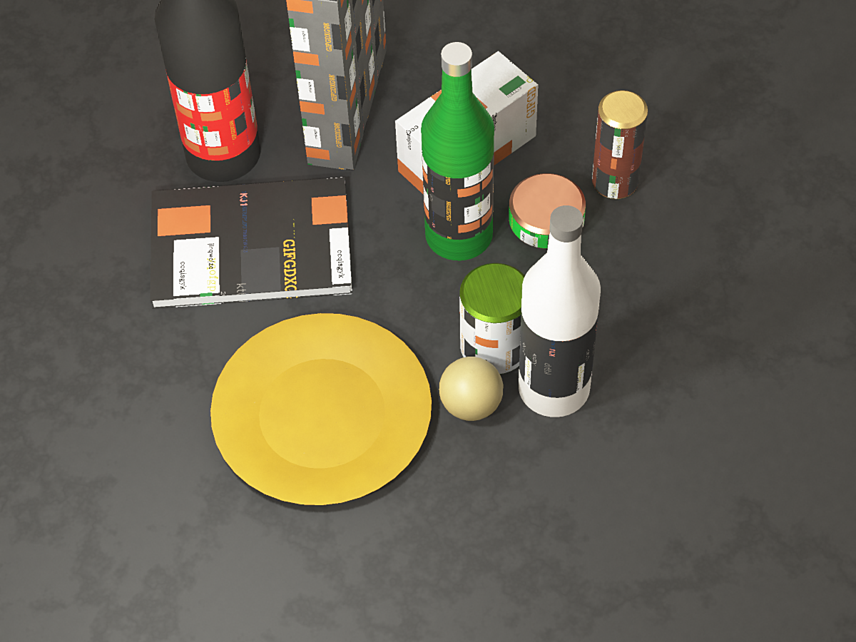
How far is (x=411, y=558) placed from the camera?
1.76 metres

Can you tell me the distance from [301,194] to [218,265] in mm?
130

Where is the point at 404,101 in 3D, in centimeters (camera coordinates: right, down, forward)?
(-2.7, -26.0, 207.6)

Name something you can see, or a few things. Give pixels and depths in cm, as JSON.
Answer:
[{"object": "bottle", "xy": [458, 163], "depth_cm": 180.3}]

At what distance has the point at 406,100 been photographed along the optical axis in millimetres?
2077

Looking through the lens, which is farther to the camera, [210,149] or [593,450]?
[210,149]

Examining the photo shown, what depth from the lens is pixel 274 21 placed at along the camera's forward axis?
7.053 feet

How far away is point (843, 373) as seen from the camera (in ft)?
6.10

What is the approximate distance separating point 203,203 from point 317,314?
203mm

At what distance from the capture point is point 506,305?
1785 millimetres

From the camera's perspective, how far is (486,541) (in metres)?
1.76

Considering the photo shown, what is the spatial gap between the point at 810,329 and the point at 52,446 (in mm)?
817

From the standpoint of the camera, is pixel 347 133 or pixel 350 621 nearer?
pixel 350 621

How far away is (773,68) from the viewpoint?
209.0cm

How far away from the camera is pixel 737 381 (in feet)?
6.09

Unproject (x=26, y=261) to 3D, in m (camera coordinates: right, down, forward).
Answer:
(-0.449, -0.067, 1.963)

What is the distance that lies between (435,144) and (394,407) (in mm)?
279
